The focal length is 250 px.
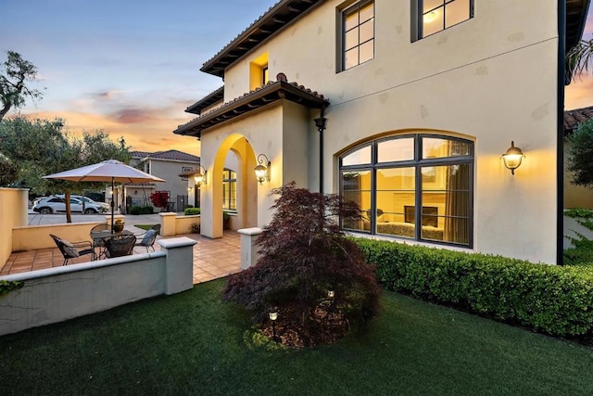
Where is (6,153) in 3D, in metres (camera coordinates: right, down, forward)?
(-11.38, -1.75, 9.86)

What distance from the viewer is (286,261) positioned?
352 cm

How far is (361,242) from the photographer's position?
6098 mm

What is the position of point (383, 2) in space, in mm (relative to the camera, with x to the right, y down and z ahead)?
(2280, -5145, 6602)

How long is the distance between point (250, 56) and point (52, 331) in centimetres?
1073

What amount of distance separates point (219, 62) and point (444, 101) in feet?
33.2

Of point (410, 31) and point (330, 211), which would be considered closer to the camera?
point (330, 211)

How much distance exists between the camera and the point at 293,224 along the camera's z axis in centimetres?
358

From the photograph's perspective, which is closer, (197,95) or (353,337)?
(353,337)

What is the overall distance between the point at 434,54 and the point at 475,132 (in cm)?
213

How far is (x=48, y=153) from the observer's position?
34.6 ft

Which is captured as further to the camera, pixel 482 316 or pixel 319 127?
pixel 319 127

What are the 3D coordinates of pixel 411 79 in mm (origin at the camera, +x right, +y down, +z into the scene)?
(2818, -2897, 6129)

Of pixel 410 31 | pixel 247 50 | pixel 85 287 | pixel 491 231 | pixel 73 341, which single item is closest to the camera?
pixel 73 341

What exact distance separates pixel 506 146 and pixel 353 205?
3.58 meters

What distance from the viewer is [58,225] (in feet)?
29.1

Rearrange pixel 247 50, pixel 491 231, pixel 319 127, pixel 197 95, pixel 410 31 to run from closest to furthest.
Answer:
1. pixel 491 231
2. pixel 410 31
3. pixel 319 127
4. pixel 247 50
5. pixel 197 95

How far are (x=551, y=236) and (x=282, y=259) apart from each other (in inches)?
191

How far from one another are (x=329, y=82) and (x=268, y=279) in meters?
6.60

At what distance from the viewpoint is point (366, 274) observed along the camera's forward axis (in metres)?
3.50

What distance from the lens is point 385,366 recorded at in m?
3.06

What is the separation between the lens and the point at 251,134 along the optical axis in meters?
8.70

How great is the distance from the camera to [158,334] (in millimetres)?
3734
